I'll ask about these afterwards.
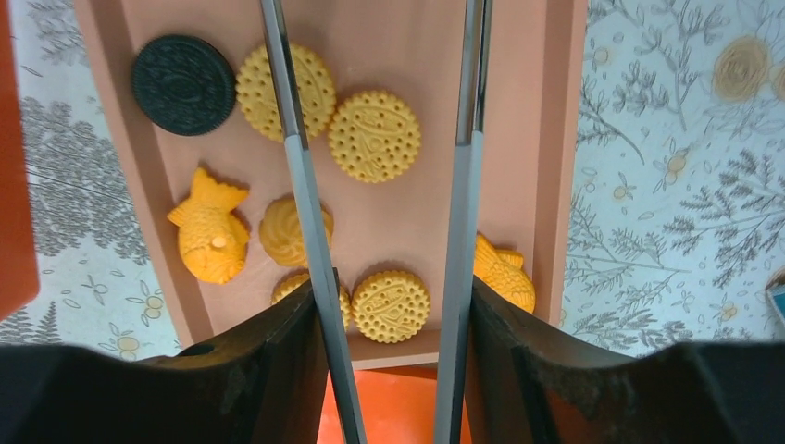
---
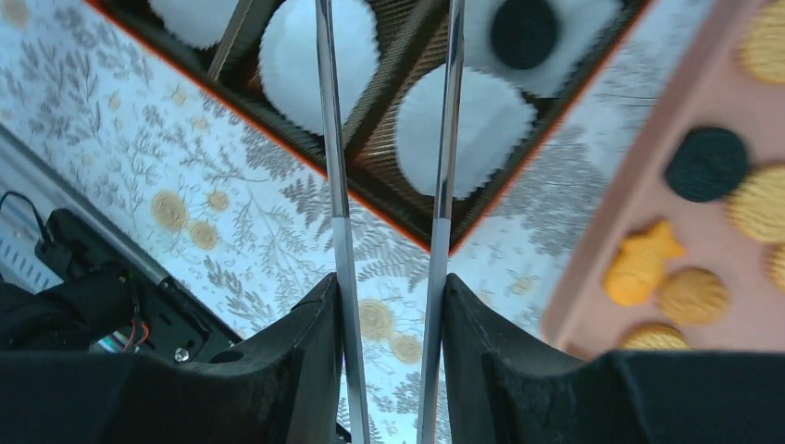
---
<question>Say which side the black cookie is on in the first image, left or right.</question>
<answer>left</answer>
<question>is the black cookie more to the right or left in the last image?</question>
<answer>right</answer>
